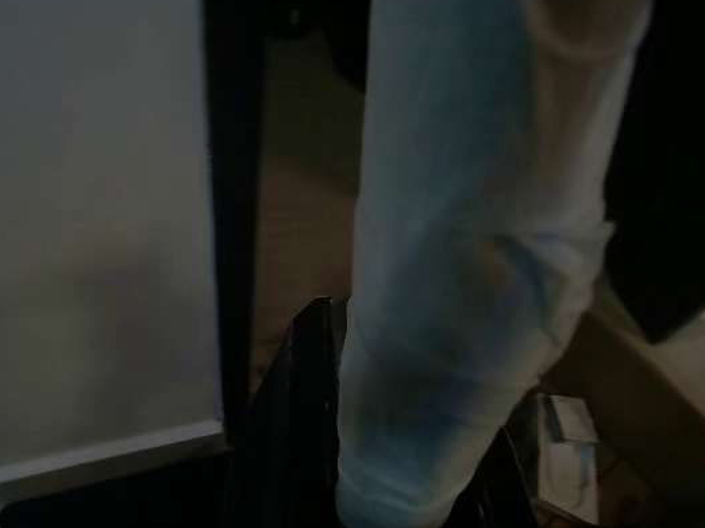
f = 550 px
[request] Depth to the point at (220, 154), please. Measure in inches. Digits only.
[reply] 15.5
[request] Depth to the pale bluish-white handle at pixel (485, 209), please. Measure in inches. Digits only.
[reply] 2.3
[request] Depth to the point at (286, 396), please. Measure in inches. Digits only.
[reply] 2.9
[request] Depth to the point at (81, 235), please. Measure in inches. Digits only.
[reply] 15.8
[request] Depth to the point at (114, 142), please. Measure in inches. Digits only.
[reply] 13.9
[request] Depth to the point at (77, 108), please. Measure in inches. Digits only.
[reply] 12.8
